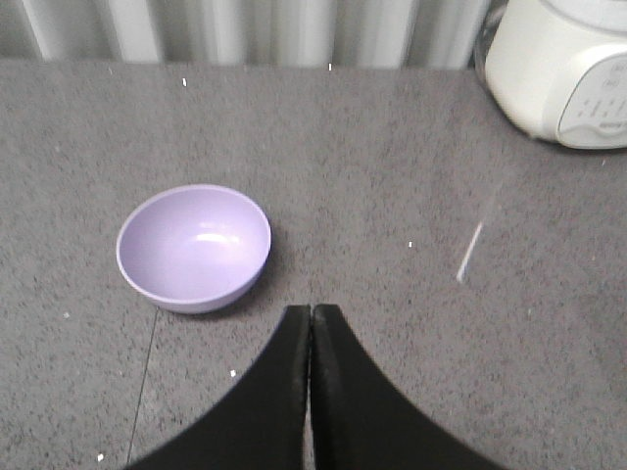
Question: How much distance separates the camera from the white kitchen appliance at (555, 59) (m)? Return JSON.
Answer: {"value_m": 0.547}

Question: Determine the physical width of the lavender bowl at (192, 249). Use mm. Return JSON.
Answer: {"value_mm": 131}

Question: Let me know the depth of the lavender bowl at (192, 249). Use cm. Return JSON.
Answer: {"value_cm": 48.1}

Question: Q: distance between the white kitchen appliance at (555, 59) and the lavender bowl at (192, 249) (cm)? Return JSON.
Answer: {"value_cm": 44.6}

